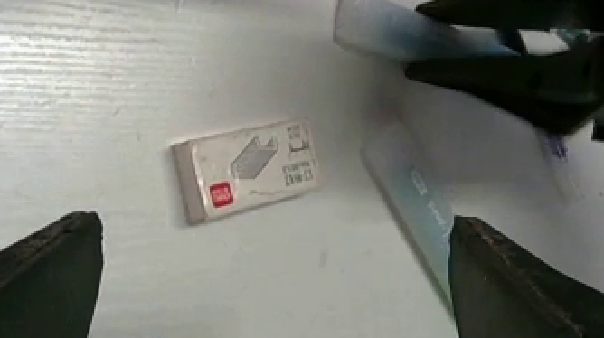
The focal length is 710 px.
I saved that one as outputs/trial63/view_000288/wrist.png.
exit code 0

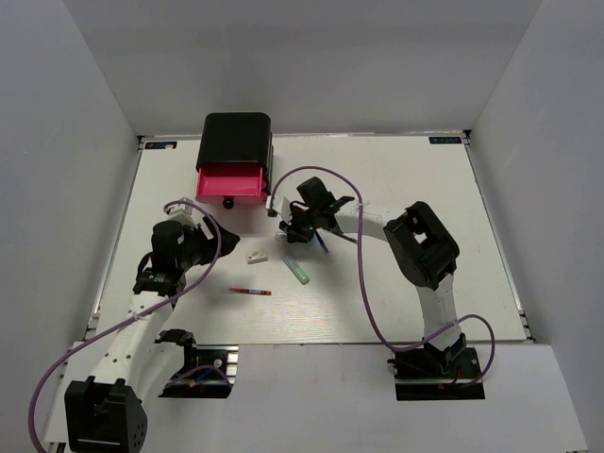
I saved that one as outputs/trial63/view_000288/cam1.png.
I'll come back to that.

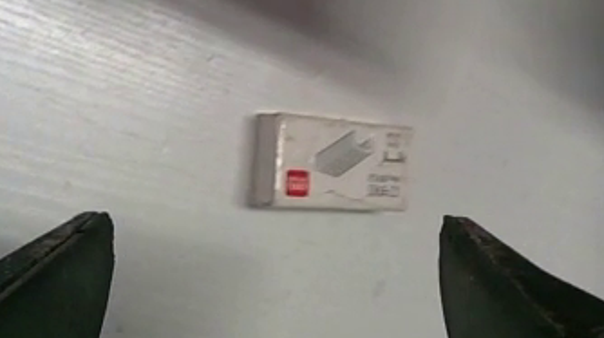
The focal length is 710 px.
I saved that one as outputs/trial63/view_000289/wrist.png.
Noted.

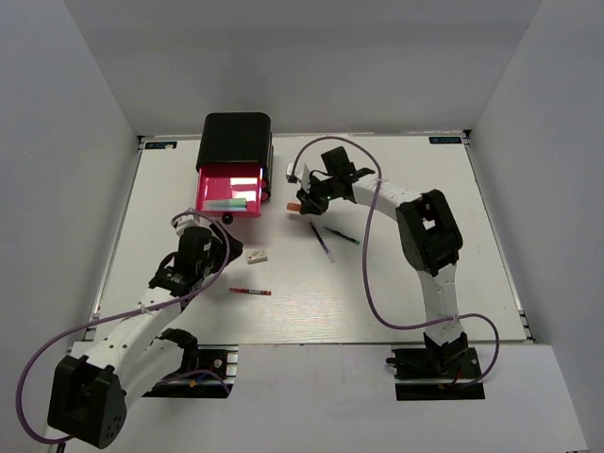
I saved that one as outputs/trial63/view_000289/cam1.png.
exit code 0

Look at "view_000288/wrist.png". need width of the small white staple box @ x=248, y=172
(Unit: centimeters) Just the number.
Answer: 2.9
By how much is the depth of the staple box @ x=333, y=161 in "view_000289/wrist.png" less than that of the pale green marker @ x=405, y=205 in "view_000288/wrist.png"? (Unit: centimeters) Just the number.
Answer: 9.5
